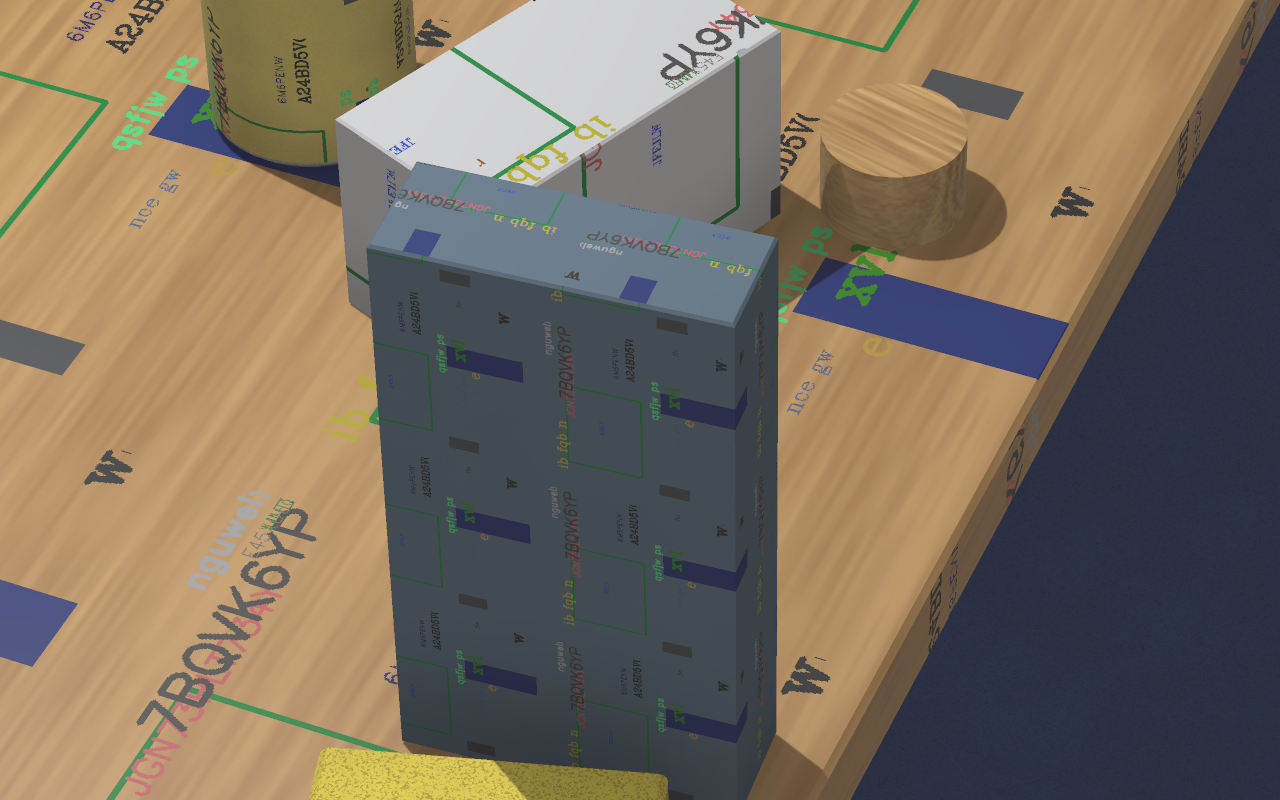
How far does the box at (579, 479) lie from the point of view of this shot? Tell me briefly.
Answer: The depth is 1.24 meters.
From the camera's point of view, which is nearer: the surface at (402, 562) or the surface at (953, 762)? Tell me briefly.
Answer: That would be the surface at (402, 562).
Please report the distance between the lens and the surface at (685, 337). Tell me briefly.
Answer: Around 1.20 meters.
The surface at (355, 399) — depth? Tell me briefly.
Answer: Roughly 1.44 meters.
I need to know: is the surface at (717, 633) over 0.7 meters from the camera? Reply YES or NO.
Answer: YES
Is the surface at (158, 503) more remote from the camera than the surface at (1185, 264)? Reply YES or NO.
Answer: NO
